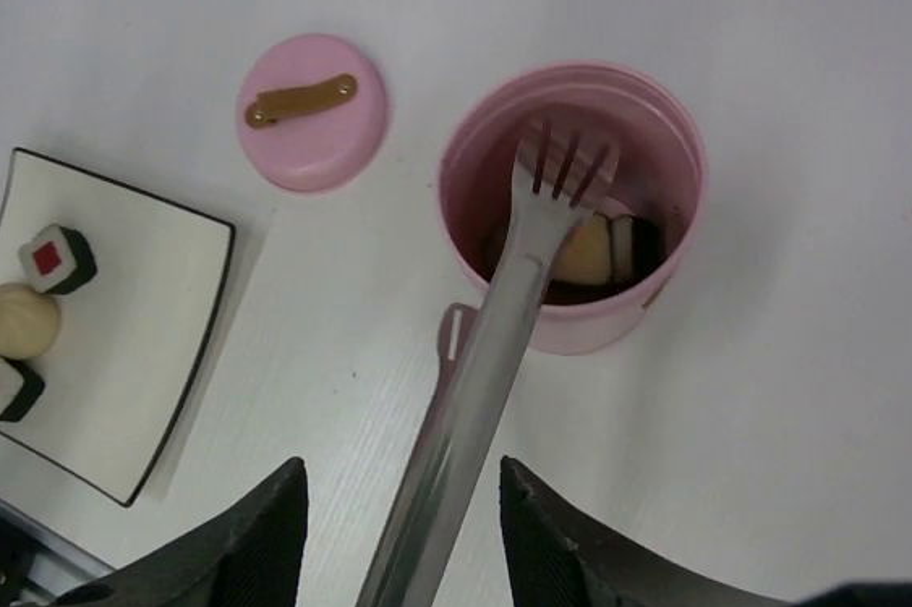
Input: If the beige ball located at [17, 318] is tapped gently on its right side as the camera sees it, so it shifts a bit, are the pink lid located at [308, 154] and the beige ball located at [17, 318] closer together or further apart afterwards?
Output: Further apart
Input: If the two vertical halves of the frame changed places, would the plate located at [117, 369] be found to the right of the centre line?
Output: Yes
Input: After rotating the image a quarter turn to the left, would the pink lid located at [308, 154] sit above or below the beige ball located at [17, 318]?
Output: Above
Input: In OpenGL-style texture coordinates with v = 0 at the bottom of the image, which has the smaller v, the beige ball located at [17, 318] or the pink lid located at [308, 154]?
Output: The beige ball
